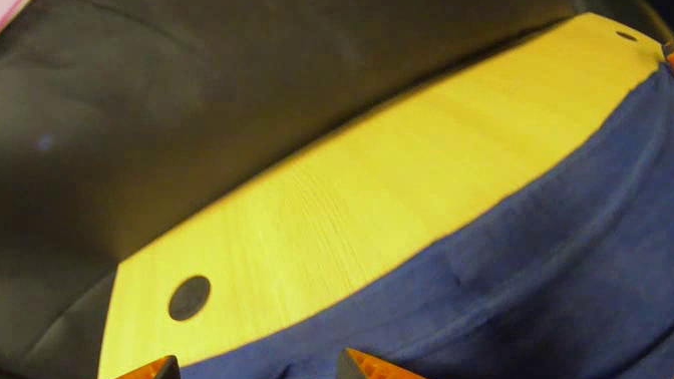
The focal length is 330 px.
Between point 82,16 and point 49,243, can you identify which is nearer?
point 82,16

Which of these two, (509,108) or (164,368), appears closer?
(164,368)

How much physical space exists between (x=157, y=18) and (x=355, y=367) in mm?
341

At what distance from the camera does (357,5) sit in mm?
301

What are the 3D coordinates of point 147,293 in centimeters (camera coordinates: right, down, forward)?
(-20.1, 12.6, 28.5)

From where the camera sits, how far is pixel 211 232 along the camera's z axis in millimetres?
316

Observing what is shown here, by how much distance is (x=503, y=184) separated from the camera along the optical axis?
8.74 inches

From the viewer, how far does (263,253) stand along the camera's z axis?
26.5 cm

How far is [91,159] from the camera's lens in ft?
0.926

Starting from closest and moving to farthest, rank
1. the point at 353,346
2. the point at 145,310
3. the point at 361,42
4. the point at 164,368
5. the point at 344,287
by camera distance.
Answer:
the point at 164,368 → the point at 353,346 → the point at 344,287 → the point at 145,310 → the point at 361,42

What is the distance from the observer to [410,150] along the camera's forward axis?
294 millimetres

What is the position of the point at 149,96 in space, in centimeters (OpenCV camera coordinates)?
(-18.1, -11.5, 27.5)

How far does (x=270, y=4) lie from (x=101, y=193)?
31.1 centimetres

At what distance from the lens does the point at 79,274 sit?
0.343m

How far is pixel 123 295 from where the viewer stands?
0.303m

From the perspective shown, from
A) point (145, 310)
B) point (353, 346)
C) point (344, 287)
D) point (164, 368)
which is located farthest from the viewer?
point (145, 310)

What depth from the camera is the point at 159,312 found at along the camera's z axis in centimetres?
25.3

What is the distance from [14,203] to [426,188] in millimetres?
467

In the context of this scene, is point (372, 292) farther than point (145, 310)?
No

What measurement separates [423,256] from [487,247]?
0.138ft

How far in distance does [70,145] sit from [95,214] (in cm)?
11.3

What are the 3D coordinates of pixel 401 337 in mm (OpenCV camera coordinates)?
(40, 88, 156)

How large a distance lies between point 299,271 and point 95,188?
10.81 inches
